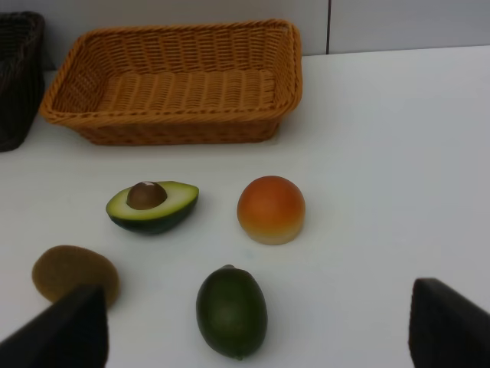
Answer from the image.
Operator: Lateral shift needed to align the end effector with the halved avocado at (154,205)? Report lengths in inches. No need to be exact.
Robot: Left 3 in.
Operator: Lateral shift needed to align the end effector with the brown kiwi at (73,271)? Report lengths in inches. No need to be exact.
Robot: Left 6 in.
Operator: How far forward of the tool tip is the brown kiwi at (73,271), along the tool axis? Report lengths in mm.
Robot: 243 mm.
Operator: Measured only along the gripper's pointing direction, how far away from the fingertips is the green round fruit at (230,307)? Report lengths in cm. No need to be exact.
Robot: 19 cm.
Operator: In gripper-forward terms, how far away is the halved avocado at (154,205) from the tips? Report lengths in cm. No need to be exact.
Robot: 31 cm.
